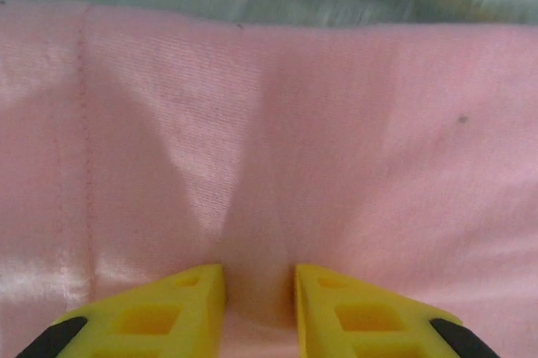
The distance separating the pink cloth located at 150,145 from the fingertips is 5 cm.
